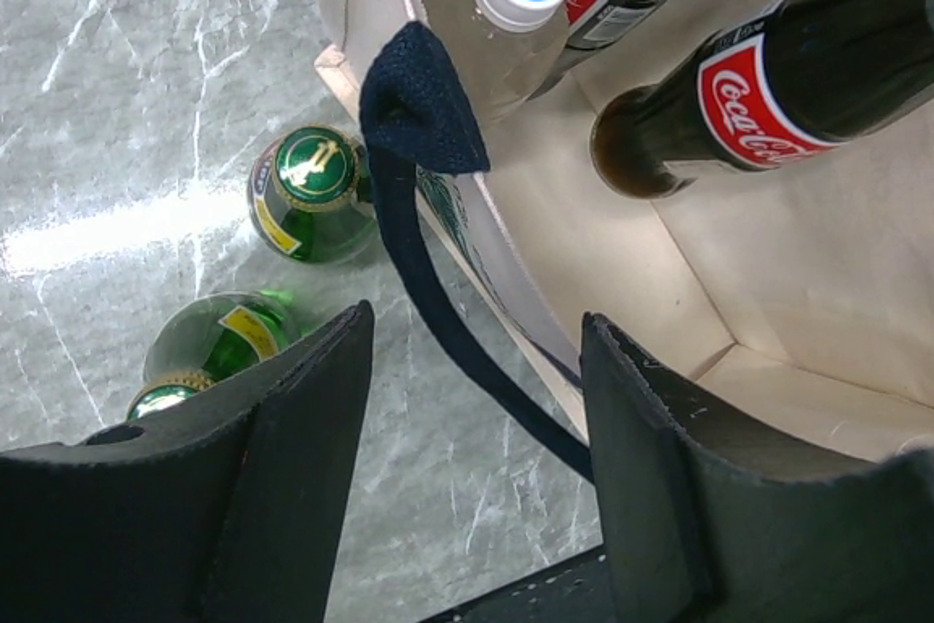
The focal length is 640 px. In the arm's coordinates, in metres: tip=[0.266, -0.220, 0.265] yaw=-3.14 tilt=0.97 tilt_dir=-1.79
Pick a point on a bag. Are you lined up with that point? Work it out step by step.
Bag: at (860, 245)
Spot straight below the gripper: (369, 298)
Offset right in the image: about 0.221 m
Offset up in the image: about 0.031 m
Image right, in the arm's axes = (cos(yaw), sin(yaw)) = (cos(-3.14), sin(-3.14)) = (-1.000, -0.002)
Image up, in the arm's axes = (-sin(yaw), cos(yaw)) = (0.002, -1.000)
Move = offset right * image right + offset up * image up = 0.221 * (-1.000, -0.002) + 0.031 * (0.002, -1.000) = (-0.221, -0.031) m
Goal = tip + move = (0.266, -0.220) + (-0.221, -0.031) = (0.045, -0.251) m
Length of the move = sqrt((-0.221)^2 + (-0.031)^2) = 0.223 m
Lined up (within 0.02 m)? 0.223 >= 0.02, so no
